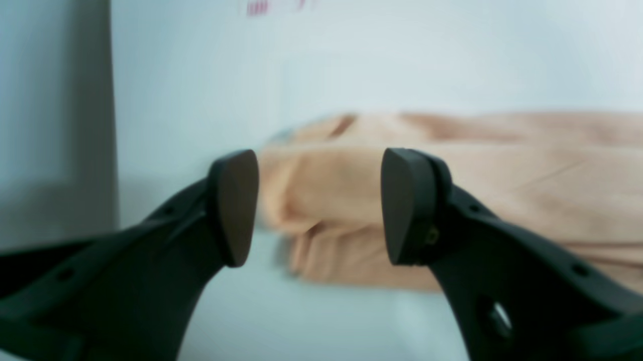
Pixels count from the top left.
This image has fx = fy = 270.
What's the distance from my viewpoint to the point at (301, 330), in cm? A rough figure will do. 27 cm
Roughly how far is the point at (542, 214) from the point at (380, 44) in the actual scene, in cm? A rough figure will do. 21 cm
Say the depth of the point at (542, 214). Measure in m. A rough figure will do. 0.23 m
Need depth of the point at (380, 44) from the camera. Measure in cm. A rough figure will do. 27 cm
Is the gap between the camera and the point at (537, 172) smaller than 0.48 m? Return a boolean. true
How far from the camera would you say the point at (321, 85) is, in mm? 271 mm
